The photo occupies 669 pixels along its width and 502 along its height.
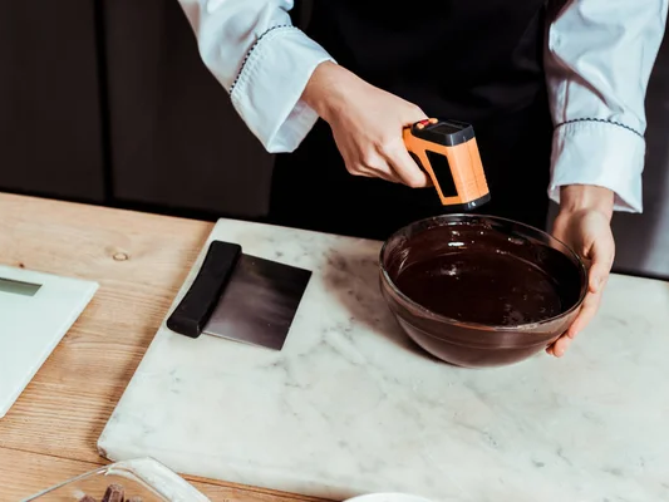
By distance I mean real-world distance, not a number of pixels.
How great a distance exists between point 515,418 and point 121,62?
1.21m

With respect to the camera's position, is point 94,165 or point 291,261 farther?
point 94,165

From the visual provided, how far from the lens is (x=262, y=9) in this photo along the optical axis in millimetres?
918

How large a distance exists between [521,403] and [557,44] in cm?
50

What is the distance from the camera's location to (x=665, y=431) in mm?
773

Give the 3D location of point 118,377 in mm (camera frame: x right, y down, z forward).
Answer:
(-214, 125, 800)

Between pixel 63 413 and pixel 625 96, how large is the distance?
742 millimetres

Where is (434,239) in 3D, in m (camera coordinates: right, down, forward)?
(0.11, -0.01, 0.89)

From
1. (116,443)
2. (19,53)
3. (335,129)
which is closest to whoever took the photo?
(116,443)

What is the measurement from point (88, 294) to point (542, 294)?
487 mm

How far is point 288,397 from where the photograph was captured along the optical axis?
78 centimetres

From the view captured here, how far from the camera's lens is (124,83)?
1.69m

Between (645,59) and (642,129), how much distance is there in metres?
0.10

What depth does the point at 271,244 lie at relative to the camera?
1007 millimetres

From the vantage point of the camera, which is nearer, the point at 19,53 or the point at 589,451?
the point at 589,451

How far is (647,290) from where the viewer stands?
3.18 feet

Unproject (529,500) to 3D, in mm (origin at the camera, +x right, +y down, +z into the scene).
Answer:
(165, 212, 692)

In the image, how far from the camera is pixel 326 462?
2.33 feet

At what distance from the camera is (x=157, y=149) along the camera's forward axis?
5.75ft

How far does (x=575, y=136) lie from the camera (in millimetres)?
999

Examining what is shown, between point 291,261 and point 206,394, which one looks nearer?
point 206,394

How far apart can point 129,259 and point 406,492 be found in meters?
0.46

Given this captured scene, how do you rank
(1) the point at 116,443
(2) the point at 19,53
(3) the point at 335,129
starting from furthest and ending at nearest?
1. (2) the point at 19,53
2. (3) the point at 335,129
3. (1) the point at 116,443
